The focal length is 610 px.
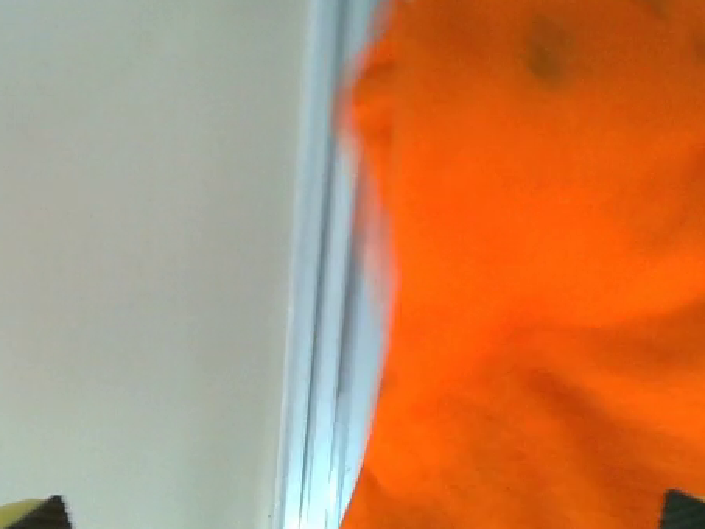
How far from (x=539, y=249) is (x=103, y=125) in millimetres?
153

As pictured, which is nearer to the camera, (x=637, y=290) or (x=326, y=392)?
(x=637, y=290)

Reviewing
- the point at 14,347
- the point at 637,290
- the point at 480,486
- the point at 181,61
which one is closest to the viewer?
the point at 637,290

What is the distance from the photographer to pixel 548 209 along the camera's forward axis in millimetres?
160

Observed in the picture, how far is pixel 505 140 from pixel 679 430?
8.5 cm

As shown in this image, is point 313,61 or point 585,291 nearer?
point 585,291

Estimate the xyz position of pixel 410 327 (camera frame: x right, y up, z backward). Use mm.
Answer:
(17, -19, -179)

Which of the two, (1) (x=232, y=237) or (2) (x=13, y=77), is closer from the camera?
(2) (x=13, y=77)

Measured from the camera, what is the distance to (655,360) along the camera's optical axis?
14.6 centimetres

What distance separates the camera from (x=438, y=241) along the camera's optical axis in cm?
17.4

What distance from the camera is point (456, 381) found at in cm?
17.7

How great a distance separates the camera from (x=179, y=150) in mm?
243

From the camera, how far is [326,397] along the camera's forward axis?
26.1 cm

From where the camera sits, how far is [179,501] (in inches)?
10.43

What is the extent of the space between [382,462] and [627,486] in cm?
7.2

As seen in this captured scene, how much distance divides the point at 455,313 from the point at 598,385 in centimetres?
4.2

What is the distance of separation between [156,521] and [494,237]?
0.192 metres

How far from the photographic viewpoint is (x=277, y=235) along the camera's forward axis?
28.7cm

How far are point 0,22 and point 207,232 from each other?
4.07 inches

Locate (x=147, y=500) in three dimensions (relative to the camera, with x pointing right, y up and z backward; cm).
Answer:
(-8.7, -9.9, -25.1)

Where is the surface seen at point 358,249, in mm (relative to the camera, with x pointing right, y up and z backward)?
(3, 6, -249)

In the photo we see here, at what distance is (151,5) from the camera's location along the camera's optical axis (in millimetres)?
226

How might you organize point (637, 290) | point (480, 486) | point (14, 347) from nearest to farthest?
point (637, 290)
point (480, 486)
point (14, 347)
